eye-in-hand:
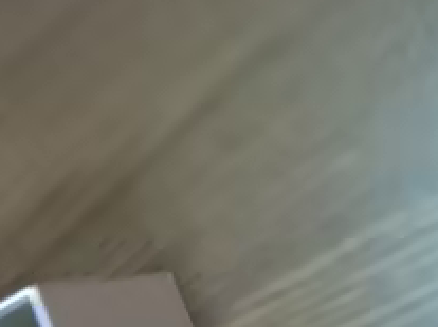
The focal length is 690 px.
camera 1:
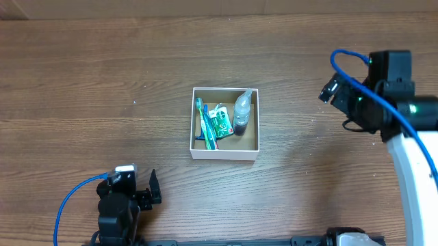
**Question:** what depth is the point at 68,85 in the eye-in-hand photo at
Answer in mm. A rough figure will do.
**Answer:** around 452 millimetres

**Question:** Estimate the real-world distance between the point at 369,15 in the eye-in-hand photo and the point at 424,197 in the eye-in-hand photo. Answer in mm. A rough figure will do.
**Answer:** around 100 millimetres

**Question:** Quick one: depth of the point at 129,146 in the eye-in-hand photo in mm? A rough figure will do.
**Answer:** around 425 millimetres

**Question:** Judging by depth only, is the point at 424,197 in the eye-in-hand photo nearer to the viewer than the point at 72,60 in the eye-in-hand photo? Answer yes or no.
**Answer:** yes

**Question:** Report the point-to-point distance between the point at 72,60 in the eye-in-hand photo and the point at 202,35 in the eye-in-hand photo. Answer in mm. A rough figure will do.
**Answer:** around 91 millimetres

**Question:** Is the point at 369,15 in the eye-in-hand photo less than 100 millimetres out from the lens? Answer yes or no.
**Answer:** no

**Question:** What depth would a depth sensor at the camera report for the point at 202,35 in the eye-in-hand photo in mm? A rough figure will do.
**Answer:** around 407 millimetres

